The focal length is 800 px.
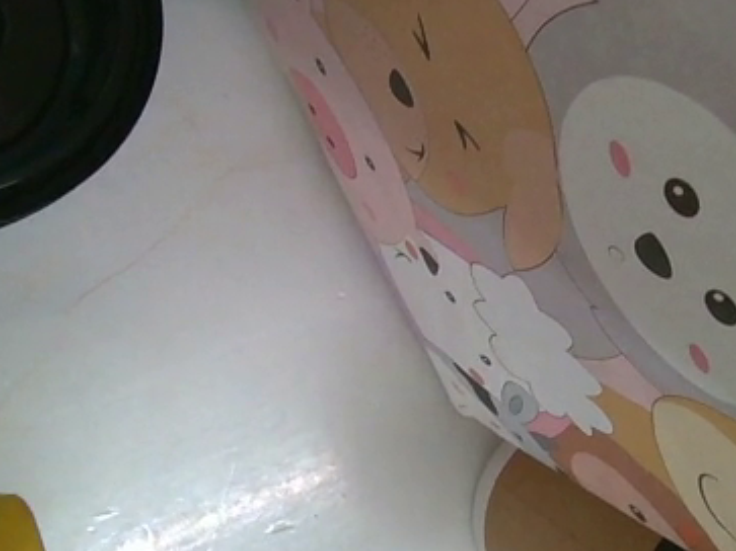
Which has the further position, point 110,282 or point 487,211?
point 110,282

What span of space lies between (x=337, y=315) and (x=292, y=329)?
0.045 ft

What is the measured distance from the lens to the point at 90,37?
0.553 feet

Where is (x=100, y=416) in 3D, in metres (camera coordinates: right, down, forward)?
(-0.068, 0.036, 0.211)

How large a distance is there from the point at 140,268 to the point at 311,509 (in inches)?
3.44

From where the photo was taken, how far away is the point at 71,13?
171mm

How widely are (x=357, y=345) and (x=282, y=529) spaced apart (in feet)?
0.188

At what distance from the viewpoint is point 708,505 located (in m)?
0.134

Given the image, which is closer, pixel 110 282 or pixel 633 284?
pixel 633 284

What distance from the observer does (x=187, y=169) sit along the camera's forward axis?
0.211m

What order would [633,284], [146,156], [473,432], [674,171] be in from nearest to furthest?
[674,171] → [633,284] → [146,156] → [473,432]

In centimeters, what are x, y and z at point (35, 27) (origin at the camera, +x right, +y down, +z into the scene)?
(-7.0, -5.2, 17.0)

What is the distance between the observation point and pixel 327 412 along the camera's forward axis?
23.7 centimetres

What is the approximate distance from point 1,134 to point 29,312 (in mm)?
53

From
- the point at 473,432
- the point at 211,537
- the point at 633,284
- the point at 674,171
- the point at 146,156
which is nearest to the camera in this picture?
the point at 674,171

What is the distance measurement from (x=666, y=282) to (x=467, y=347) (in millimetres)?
93

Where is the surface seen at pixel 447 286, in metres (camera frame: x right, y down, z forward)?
(0.019, 0.002, 0.185)

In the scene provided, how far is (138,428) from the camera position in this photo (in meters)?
0.216

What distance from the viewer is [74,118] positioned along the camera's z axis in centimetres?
16.0

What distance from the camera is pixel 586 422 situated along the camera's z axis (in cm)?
15.9

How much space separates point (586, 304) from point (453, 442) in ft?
0.444

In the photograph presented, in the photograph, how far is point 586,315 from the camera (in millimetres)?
132

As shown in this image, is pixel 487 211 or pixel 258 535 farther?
pixel 258 535
